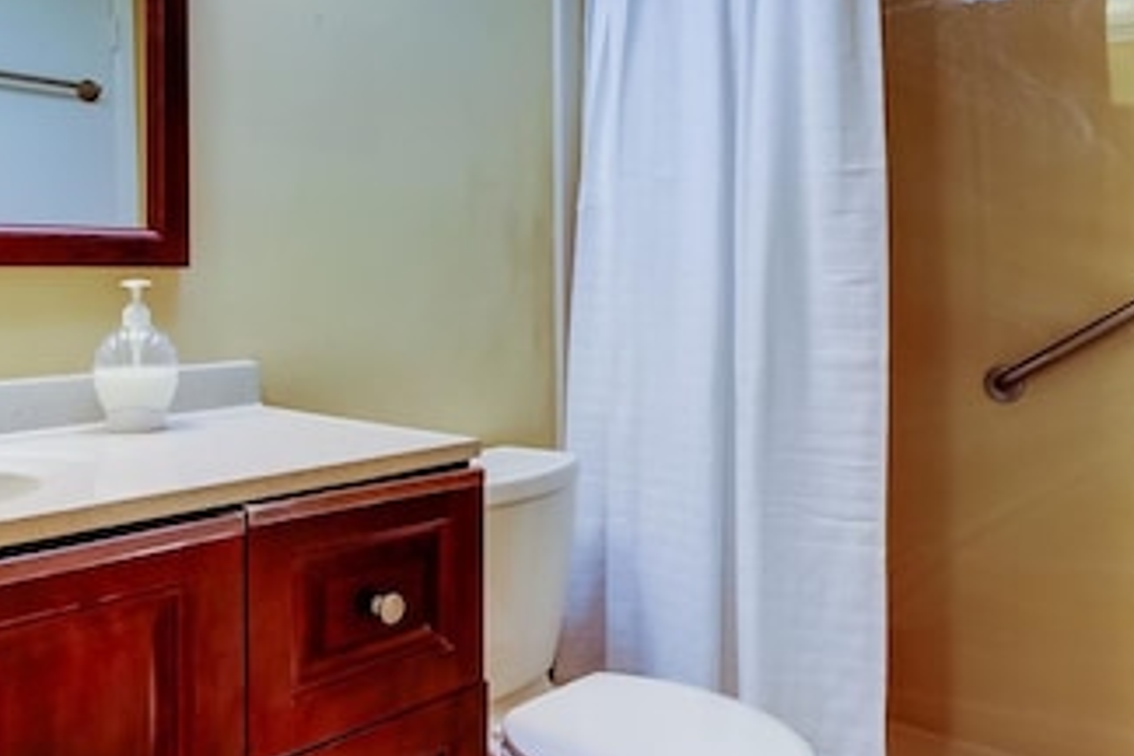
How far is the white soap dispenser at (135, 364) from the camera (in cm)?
118.0
